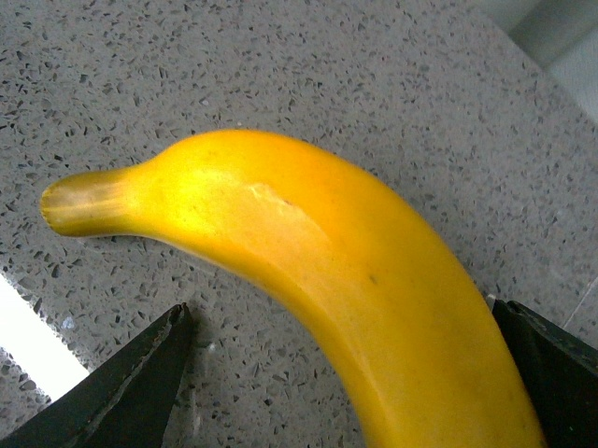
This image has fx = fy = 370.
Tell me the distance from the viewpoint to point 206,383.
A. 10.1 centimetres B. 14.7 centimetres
A. 10.1 centimetres
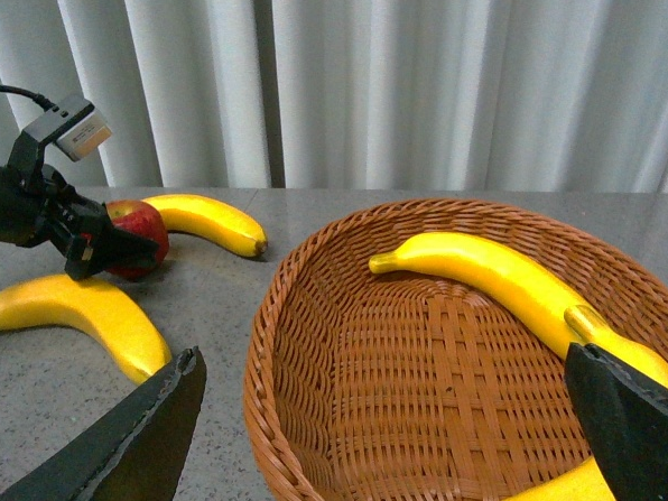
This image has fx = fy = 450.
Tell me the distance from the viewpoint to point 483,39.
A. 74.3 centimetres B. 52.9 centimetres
B. 52.9 centimetres
